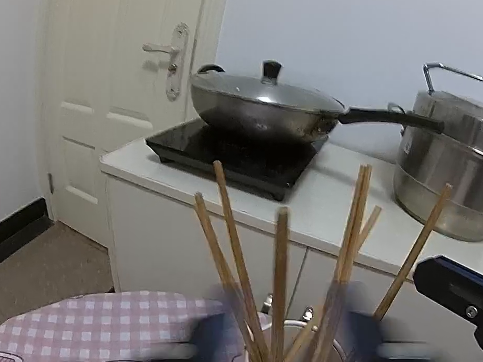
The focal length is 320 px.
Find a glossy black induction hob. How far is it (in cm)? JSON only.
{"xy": [233, 149], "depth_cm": 56.9}
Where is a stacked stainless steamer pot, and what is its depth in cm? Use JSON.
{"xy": [466, 171], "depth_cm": 47.9}
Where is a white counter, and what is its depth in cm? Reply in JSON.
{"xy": [337, 196], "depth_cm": 59.0}
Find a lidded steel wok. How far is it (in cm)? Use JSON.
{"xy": [264, 108], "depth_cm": 50.3}
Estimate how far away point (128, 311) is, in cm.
33.9
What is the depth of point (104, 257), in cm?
133.1
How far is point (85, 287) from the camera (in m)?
1.144
